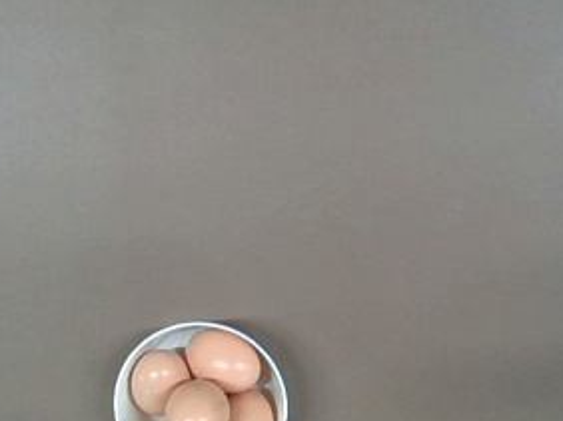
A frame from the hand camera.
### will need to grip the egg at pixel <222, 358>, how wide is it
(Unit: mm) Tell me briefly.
Best guess: 33 mm.

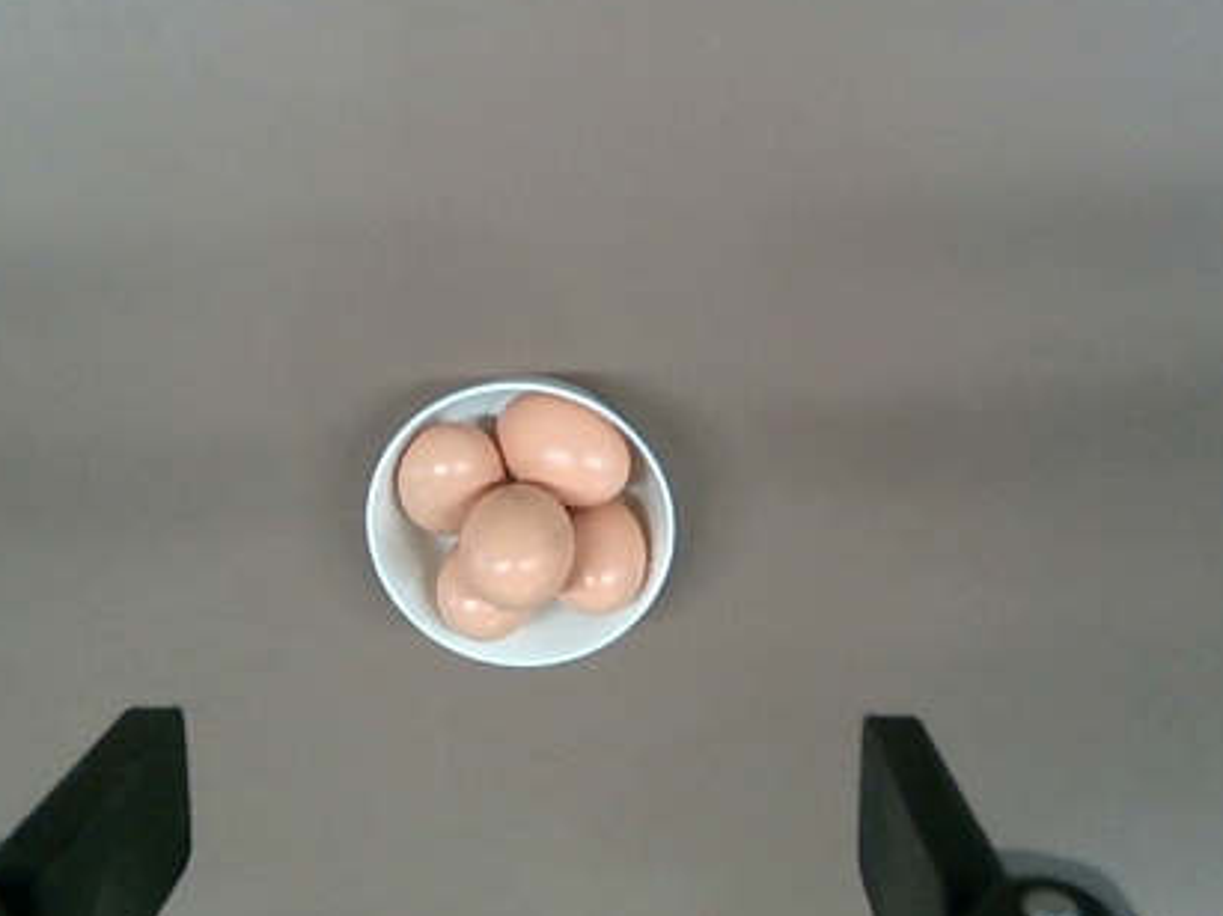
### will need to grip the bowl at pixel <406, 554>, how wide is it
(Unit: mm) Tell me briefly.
Best guess: 121 mm.

